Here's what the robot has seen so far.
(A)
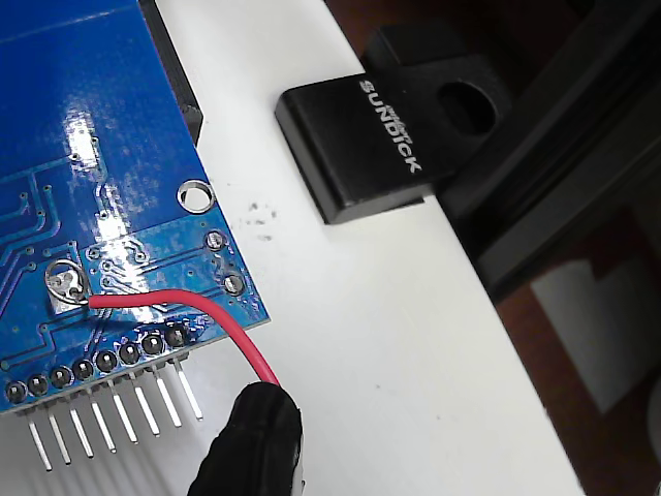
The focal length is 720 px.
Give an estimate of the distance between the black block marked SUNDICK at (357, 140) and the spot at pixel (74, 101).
11.5 centimetres

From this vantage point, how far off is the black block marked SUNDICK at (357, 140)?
24.3 centimetres

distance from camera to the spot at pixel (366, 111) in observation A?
25.0 centimetres

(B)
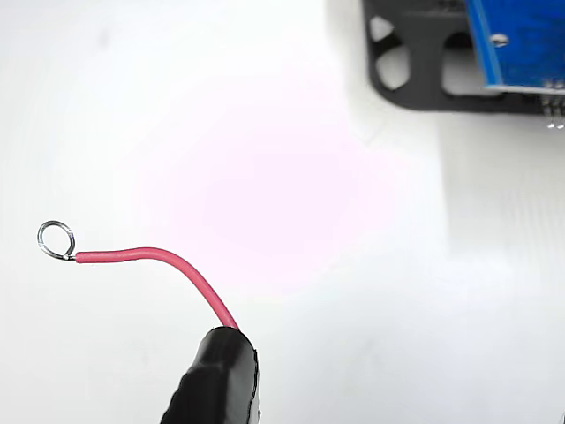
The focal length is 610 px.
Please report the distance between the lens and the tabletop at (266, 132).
33.2 centimetres

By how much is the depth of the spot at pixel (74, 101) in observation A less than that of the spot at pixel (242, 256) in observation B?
14.6 centimetres

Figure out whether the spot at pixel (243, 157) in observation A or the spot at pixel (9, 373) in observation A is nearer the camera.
The spot at pixel (9, 373) in observation A

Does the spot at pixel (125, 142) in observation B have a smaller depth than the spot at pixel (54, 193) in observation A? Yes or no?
No

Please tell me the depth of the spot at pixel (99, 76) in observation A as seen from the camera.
15.3 centimetres

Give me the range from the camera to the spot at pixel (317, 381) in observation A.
21.6 centimetres

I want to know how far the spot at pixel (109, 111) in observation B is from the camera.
35.4 centimetres

